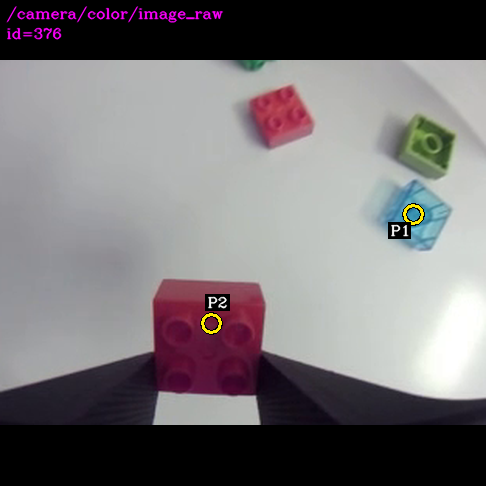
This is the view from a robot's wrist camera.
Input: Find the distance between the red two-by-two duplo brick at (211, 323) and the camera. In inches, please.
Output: 4
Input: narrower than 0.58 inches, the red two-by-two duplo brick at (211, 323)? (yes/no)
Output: No.
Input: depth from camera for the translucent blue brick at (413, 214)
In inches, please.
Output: 7
